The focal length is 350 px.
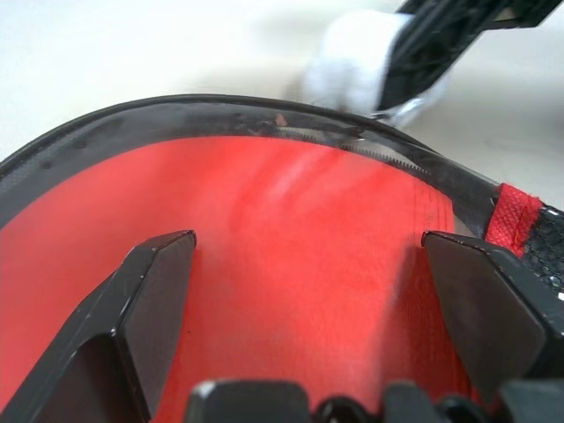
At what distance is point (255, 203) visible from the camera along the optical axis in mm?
116

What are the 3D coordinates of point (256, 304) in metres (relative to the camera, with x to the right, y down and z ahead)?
(-0.007, 0.024, 0.095)

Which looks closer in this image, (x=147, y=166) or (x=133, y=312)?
(x=133, y=312)

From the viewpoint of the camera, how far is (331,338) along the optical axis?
0.293 feet

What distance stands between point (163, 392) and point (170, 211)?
2.19 inches

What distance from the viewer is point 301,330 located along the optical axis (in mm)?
91

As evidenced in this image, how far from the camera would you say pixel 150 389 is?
0.221ft

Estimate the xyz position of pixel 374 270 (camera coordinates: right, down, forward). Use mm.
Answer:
(27, 16, 100)

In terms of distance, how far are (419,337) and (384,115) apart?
0.089 metres

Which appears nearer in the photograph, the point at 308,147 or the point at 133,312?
the point at 133,312

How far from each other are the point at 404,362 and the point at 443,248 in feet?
0.102

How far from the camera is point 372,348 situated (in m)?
0.088

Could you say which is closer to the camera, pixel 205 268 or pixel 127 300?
pixel 127 300

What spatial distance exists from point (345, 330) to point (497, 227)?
0.188 ft

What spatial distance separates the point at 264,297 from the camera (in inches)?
3.80

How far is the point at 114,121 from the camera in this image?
0.137 metres

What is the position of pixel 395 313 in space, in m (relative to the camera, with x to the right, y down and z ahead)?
(0.031, 0.026, 0.093)

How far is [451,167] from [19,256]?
0.460ft

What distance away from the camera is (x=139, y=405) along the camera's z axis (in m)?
0.065

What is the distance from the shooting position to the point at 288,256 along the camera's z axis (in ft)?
0.342

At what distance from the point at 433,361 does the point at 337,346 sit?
24mm
